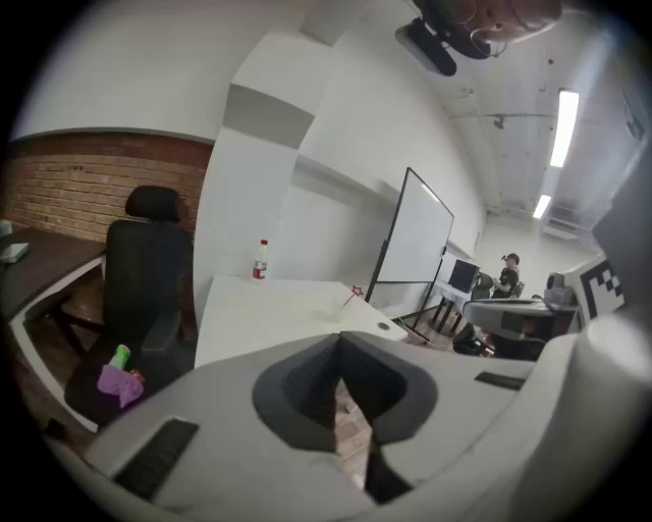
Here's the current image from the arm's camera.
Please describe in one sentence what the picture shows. The picture shows a fisheye view of an office with a white table holding a red-capped bottle, a black chair with a purple item on its seat, a whiteboard, and a person in the background, with parts of a gripper in the foreground.
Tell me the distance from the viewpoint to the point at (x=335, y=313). Roughly 62.0 cm.
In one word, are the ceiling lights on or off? On
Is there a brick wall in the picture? Yes, a section of brick wall is visible on the left side.
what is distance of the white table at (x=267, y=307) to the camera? Roughly 59.5 cm.
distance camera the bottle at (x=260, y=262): Roughly 68.7 cm.
